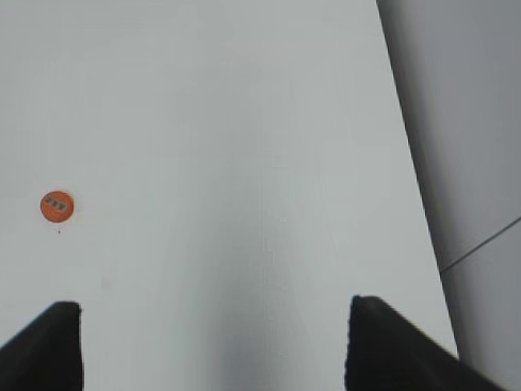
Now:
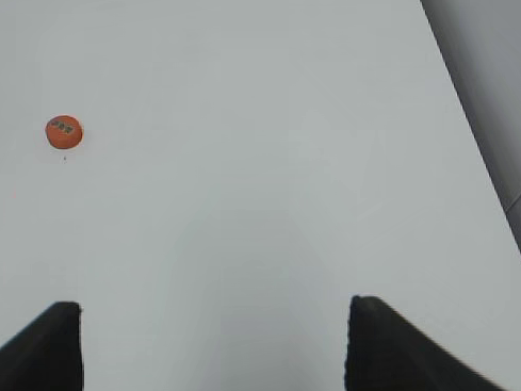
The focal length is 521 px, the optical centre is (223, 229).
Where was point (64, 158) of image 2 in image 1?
[59, 230]
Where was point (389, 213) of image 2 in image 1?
[343, 285]
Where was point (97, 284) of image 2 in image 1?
[94, 357]
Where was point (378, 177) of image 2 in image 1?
[336, 249]
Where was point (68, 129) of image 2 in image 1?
[61, 206]
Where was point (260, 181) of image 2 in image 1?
[233, 254]
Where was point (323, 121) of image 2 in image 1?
[291, 191]
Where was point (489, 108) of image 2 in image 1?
[440, 173]
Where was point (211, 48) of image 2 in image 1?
[190, 109]
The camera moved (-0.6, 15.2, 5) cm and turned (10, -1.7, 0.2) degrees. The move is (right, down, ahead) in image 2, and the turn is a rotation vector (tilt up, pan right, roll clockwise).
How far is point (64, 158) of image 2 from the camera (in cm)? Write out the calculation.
Match in image 1: (59, 230)
Lens distortion: small
Corrected for the turn = (59, 230) rotated by (-10, 1.7, -0.2) degrees = (74, 322)
Shift in y = 322 - 158 = 164 px
Pixels from centre = 322 - 229 = 93 px
Depth = (focal length * move down - pixels from centre * move ahead) / shift = (521 * 15.2 - 93 * 5) / 164 = (7919.2 - 465) / 164 = 7454.2 / 164 = 45.5 cm
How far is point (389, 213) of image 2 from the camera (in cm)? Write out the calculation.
Match in image 1: (343, 285)
Lens distortion: small
Corrected for the turn = (343, 285) rotated by (-10, 1.7, -0.2) degrees = (364, 380)
Shift in y = 380 - 213 = 167 px
Pixels from centre = 380 - 229 = 151 px
Depth = (focal length * move down - pixels from centre * move ahead) / shift = (521 * 15.2 - 151 * 5) / 167 = (7919.2 - 755) / 167 = 7164.2 / 167 = 42.9 cm
